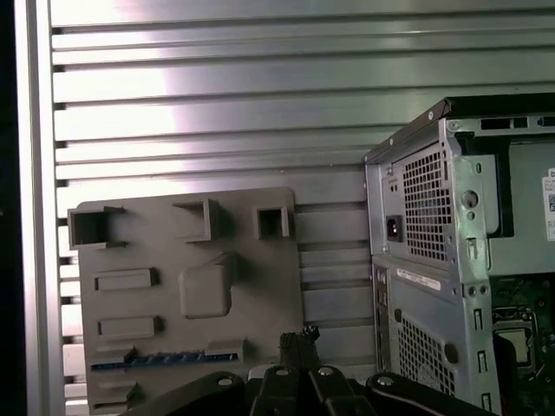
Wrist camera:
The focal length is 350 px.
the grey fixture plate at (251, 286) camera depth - 0.34 metres.
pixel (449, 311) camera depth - 0.20 metres.
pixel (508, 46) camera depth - 0.36 metres.
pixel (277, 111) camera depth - 0.35 metres.
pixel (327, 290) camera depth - 0.35 metres.
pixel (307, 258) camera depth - 0.35 metres.
